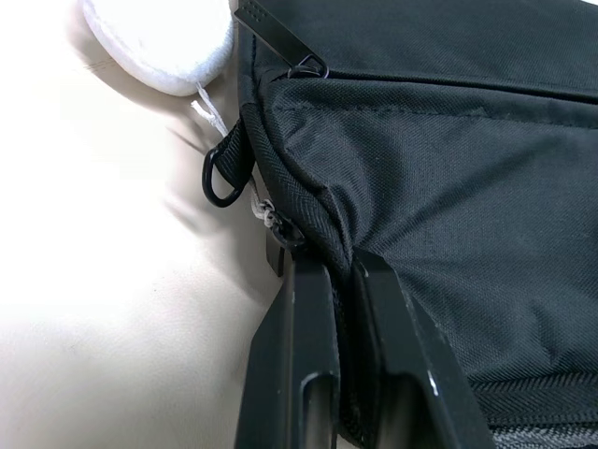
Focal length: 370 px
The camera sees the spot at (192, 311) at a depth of 4.3 inches.
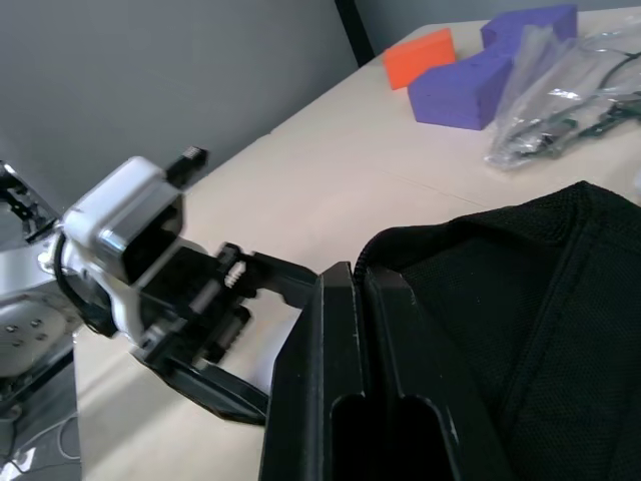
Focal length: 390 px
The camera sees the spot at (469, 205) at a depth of 13.8 inches.
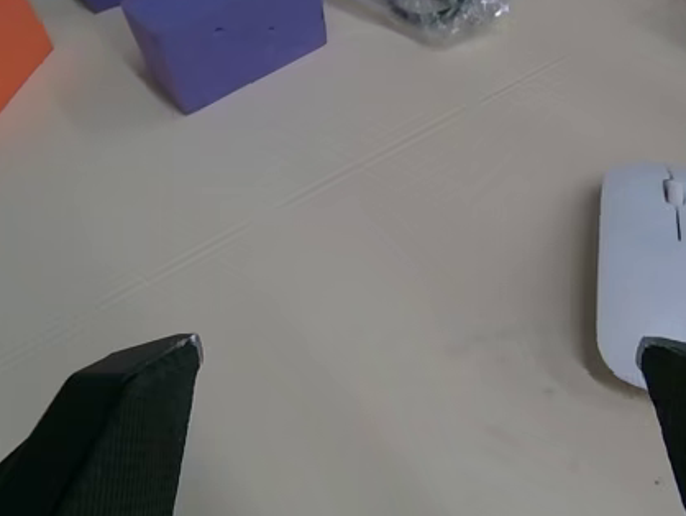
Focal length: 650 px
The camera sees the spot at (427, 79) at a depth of 14.7 inches.
